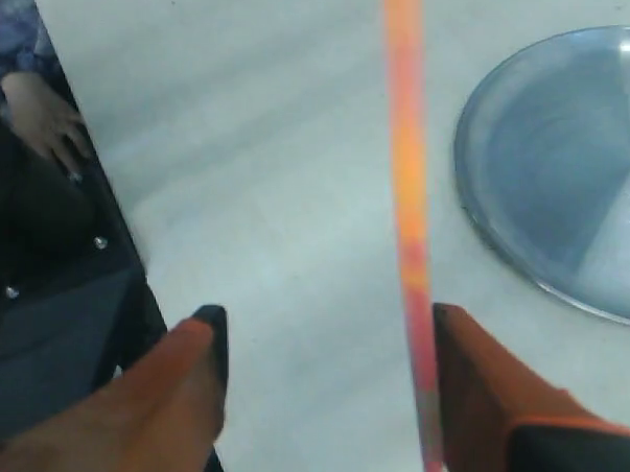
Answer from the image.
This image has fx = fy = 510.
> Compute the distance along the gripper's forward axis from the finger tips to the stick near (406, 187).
Around 11.5 in
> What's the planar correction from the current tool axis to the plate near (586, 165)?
Right by 7.8 in and down by 1.5 in
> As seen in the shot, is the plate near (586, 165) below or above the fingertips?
Above
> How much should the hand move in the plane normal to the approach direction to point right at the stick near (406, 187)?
Right by 2.5 in and down by 2.3 in
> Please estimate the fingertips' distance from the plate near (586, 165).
Around 13.6 in
